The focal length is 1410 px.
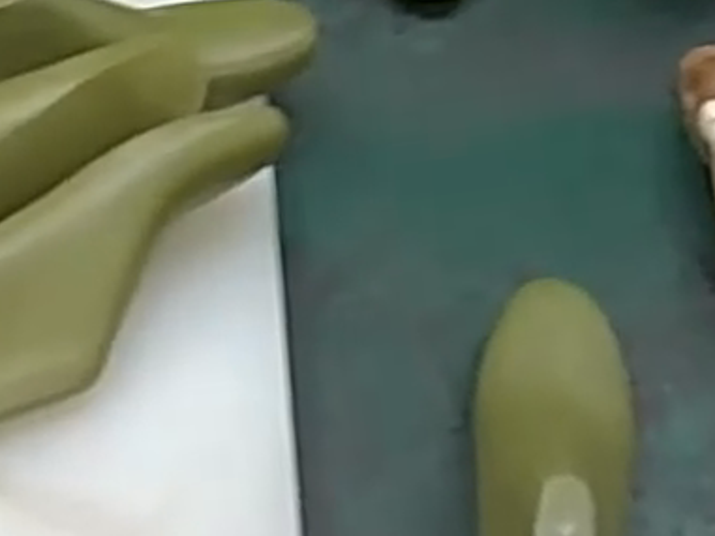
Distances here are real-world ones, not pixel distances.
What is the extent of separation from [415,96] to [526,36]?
0.337ft

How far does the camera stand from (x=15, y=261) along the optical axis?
0.641m

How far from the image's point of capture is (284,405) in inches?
27.20

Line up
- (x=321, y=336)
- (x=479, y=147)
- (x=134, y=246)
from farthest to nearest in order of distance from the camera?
(x=479, y=147)
(x=321, y=336)
(x=134, y=246)

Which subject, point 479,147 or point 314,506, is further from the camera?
point 479,147

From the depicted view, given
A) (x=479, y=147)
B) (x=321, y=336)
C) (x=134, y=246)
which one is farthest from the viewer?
(x=479, y=147)

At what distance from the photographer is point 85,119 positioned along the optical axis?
27.38 inches

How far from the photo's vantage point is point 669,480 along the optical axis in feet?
2.448

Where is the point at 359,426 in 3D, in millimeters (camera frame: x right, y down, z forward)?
(0, 80, 727)

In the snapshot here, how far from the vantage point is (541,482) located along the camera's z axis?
635 millimetres

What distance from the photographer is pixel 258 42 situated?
0.795 metres

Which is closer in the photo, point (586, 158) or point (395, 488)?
point (395, 488)

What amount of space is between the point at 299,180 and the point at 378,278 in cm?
7.5

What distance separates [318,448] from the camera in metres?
0.707

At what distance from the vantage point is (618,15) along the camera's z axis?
3.157 feet

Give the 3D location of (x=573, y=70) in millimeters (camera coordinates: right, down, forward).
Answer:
(139, -128, 922)

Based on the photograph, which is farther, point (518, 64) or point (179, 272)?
point (518, 64)

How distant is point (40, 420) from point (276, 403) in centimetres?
11.4

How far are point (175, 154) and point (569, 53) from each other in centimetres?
35.2

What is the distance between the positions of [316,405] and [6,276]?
0.572 feet

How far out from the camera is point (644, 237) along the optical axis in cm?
84.8

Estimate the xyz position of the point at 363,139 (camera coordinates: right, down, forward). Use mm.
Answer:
(3, -77, 846)

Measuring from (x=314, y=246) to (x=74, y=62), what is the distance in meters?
0.174
